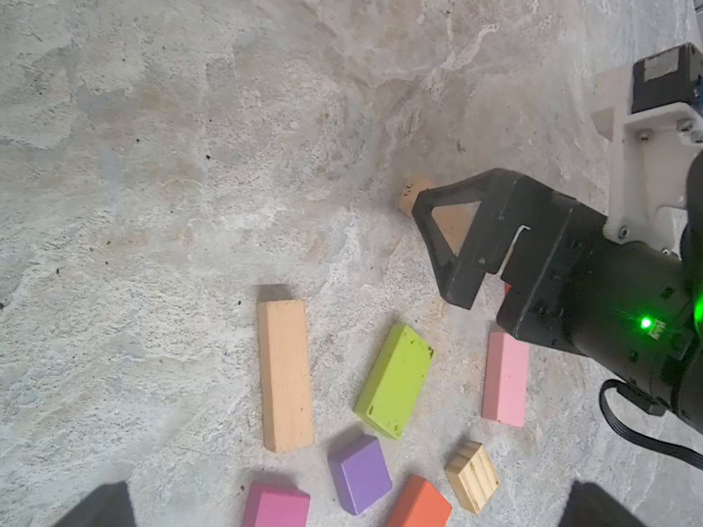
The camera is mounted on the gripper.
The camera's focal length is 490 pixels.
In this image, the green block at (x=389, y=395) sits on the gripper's right.
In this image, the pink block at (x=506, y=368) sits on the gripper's right.
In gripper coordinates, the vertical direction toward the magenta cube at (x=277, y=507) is down.
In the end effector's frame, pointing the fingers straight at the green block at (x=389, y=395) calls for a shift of 2.9 cm to the right and 13.6 cm down.
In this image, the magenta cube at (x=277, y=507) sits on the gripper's left.
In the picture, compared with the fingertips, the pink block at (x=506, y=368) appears higher.
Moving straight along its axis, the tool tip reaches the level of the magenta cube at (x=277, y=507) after 10.6 cm.
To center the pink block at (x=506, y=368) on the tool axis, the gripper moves 12.1 cm to the right and 16.2 cm down.
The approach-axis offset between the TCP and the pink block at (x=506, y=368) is 21.9 cm.
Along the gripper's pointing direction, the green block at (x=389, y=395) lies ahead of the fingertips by 16.7 cm.
